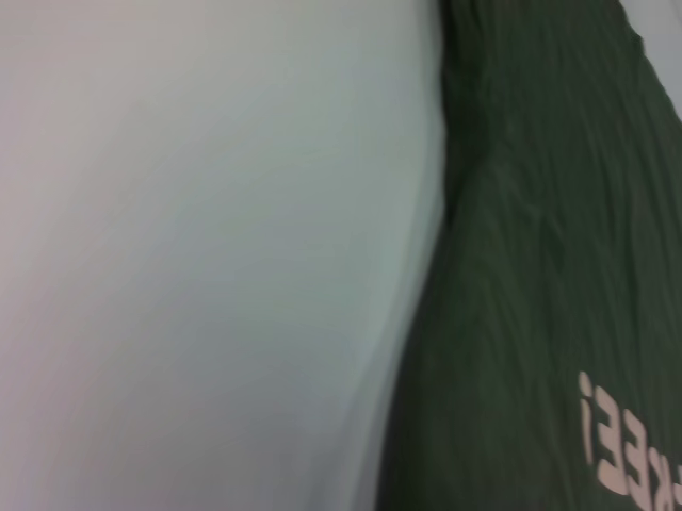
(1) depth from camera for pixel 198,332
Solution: Approximately 0.157m.
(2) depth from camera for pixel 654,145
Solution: Approximately 0.614m.
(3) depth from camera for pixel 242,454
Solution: Approximately 0.158m.
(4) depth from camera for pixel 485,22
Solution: Approximately 0.335m.
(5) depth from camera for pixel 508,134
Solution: Approximately 0.343m.
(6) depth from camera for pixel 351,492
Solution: Approximately 0.183m.
